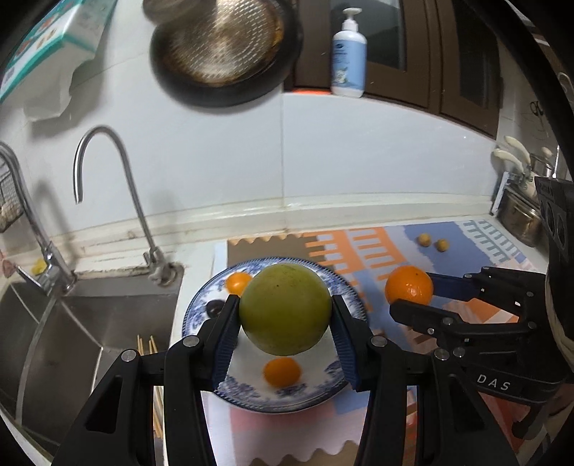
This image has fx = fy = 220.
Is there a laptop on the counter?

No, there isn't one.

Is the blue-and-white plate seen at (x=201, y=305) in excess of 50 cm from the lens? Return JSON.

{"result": false}

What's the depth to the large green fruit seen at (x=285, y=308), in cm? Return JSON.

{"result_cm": 9.2}

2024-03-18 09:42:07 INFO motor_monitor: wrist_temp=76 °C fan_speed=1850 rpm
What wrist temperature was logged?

76 °C

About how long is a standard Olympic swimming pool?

50 metres

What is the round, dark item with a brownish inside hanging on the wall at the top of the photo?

A frying pan

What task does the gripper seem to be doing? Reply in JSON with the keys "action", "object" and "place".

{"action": "holding or moving", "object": "large round green fruit", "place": "over a patterned plate"}

